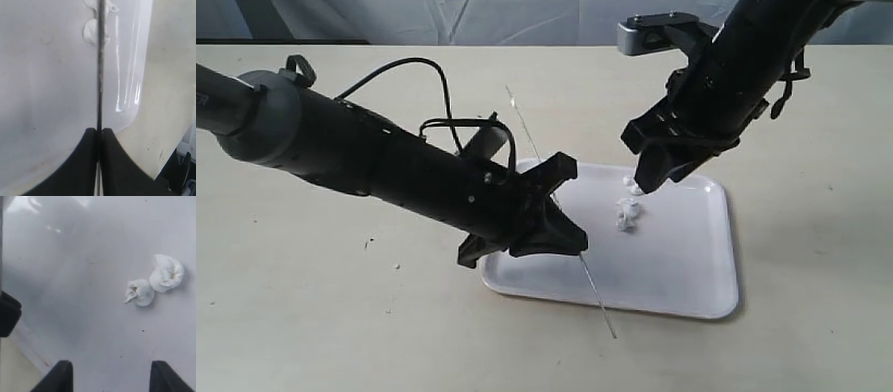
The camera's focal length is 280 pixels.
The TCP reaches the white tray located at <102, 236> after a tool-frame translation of 0.007 m to the left, 0.046 m up and 0.121 m forward.
